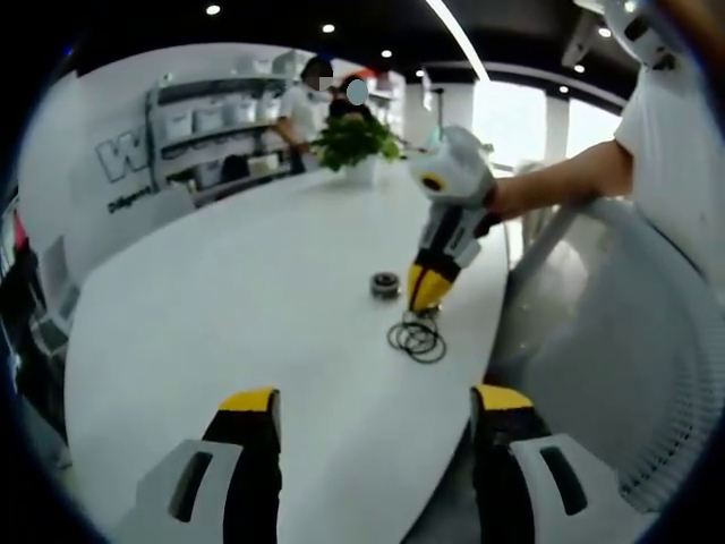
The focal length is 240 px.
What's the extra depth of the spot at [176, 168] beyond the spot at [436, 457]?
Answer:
151.2cm
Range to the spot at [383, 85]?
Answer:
319.6cm
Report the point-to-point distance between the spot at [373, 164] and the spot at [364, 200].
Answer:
25.9cm
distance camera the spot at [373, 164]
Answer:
88.7cm
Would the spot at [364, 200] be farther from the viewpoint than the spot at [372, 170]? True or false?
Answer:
False
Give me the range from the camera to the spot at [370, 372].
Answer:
22.2cm
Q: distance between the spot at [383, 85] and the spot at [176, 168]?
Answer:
349.1cm
